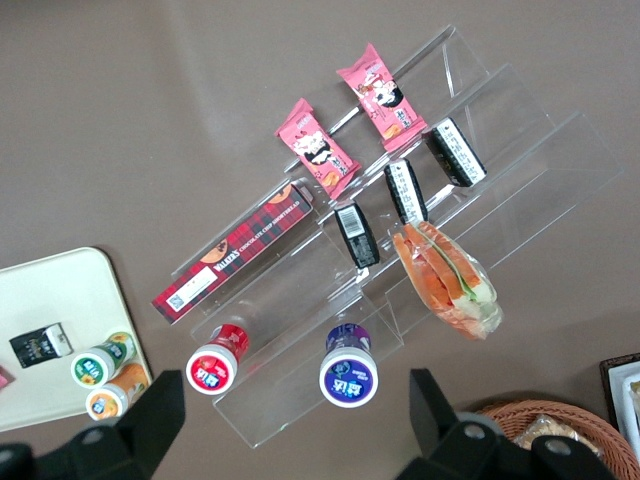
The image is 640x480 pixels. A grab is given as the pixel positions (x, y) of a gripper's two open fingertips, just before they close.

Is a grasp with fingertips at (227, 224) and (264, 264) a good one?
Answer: Yes

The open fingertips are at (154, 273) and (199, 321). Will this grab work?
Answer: No

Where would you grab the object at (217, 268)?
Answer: [[220, 233], [251, 270]]

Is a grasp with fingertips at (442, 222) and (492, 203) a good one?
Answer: No

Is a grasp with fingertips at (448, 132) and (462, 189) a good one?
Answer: No

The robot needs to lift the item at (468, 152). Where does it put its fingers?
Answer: [[432, 171], [482, 155]]

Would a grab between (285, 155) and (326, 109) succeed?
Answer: Yes

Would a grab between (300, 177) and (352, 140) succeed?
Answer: No

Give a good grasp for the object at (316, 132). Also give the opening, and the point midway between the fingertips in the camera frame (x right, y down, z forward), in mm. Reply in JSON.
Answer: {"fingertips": [[287, 155], [340, 135]], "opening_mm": 75, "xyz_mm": [-15, -126, 513]}

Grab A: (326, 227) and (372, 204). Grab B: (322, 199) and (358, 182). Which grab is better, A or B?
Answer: A

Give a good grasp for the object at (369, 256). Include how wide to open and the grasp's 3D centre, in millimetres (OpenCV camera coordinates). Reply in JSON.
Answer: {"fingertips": [[336, 240], [377, 222]], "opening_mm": 53, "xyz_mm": [38, -10, 450]}

